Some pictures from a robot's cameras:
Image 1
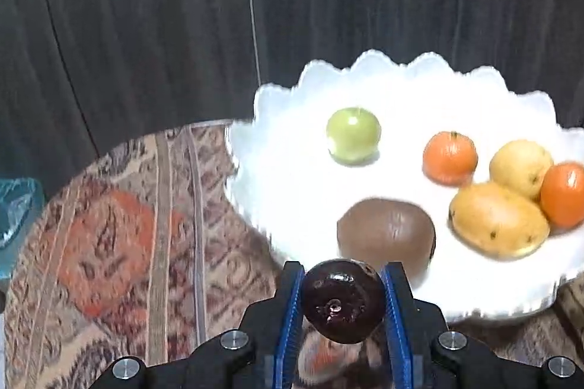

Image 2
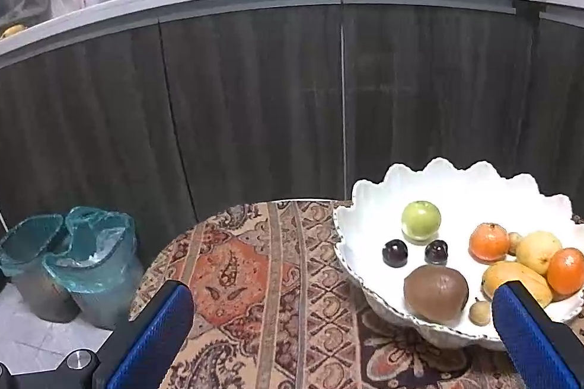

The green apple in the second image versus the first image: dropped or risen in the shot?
dropped

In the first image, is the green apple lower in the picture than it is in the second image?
no

